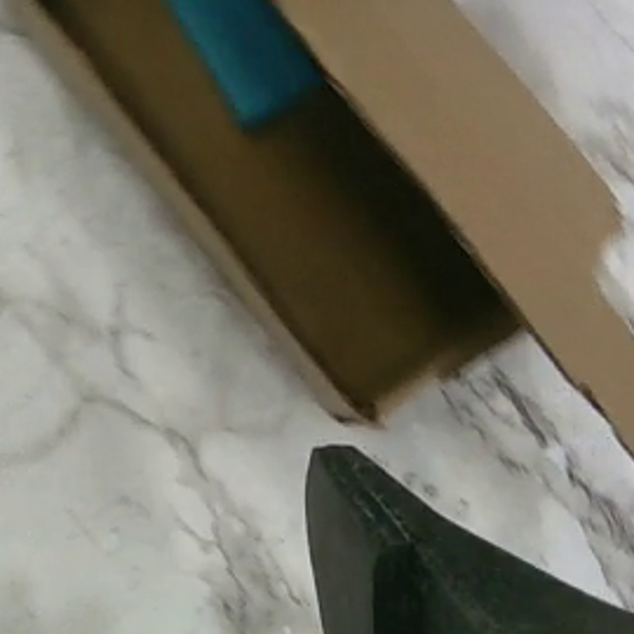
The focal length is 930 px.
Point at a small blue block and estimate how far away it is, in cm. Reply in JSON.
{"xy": [254, 55], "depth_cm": 30.0}
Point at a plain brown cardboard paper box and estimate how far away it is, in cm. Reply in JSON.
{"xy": [358, 219], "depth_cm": 30.6}
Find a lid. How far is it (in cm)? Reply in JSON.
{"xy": [400, 50], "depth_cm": 20.6}
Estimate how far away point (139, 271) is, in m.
0.30
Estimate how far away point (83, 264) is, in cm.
30.2
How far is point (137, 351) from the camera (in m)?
0.30
